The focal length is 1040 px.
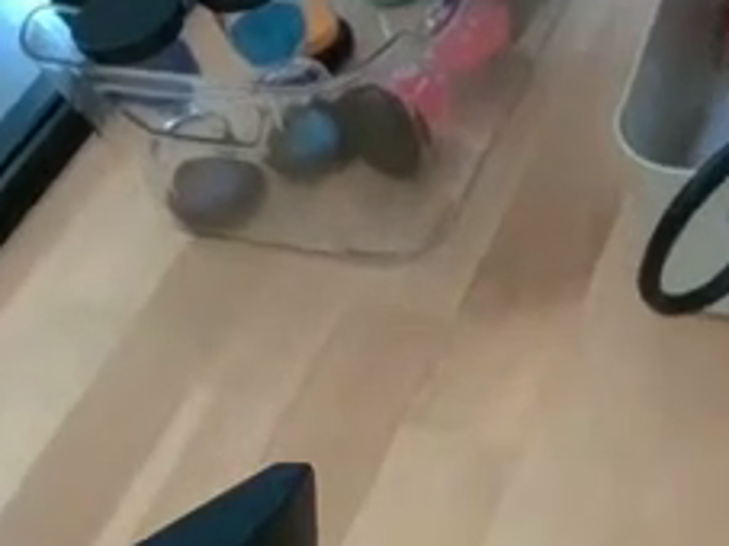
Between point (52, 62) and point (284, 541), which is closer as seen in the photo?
point (284, 541)

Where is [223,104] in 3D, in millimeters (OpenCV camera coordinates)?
(-56, -68, 434)

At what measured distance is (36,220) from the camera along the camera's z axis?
532 mm

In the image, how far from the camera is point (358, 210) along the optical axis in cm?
47.1

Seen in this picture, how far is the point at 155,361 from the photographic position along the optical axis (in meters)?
0.447

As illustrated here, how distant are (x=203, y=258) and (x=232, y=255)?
0.014 m

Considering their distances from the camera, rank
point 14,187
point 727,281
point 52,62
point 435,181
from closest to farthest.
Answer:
point 727,281 < point 52,62 < point 435,181 < point 14,187

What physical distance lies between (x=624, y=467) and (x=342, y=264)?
15.9cm

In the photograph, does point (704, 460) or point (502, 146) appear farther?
point (502, 146)

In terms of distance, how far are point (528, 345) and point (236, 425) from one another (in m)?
0.118

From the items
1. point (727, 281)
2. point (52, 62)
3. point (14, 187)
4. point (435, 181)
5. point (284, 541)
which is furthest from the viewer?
point (14, 187)

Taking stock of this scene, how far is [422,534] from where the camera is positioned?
1.165 feet

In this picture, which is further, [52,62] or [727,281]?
[52,62]

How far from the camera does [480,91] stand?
1.612ft

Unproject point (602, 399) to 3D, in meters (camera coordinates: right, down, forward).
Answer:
(0.087, 0.046, 0.369)

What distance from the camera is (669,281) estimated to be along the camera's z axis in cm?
36.8

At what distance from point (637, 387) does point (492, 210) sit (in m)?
0.113

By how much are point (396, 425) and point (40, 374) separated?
0.168m

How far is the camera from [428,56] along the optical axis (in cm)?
45.5

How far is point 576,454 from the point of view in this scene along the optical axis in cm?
35.8

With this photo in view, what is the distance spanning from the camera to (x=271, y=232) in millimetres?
477

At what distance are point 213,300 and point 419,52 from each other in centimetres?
13.9

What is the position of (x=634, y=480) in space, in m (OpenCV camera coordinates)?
(0.092, 0.071, 0.345)
